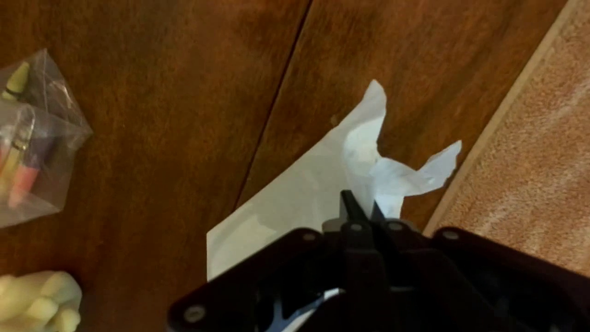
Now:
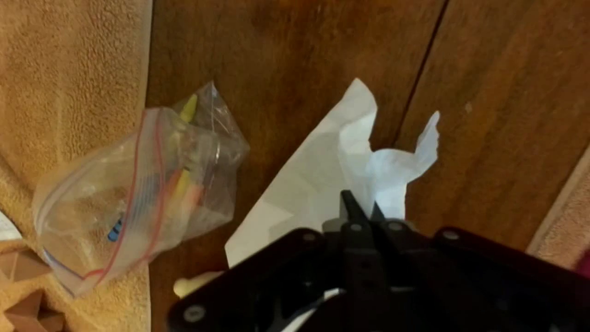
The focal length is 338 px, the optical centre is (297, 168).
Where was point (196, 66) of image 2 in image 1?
[30, 29]
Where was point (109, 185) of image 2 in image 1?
out of view
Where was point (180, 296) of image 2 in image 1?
[2, 294]
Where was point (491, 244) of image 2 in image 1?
on the gripper
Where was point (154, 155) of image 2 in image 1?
out of view
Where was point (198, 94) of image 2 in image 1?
[32, 62]
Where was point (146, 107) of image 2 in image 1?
out of view
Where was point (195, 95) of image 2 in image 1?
[26, 62]
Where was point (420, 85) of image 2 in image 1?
[287, 87]
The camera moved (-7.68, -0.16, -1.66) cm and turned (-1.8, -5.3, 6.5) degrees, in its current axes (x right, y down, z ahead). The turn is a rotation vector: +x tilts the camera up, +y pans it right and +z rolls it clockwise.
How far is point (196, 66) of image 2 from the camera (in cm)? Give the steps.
Match in image 1: (30, 29)
Lens distortion: small
Corrected for the turn = (30, 29) rotated by (1.8, 5.3, -6.5) degrees = (61, 54)
Shift in x = 61 - 196 = -135 px
Pixels from centre = 61 - 297 = -236 px
Depth = (focal length * move right - pixels from centre * move ahead) / shift = (338 * (-7.68) - (-236) * (-1.66)) / (-135) = (-2595.84 - 391.76) / (-135) = -2987.6 / (-135) = 22.1 cm
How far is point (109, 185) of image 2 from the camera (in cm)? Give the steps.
Match in image 1: out of view, so can't triangulate
Depth: about 20.5 cm
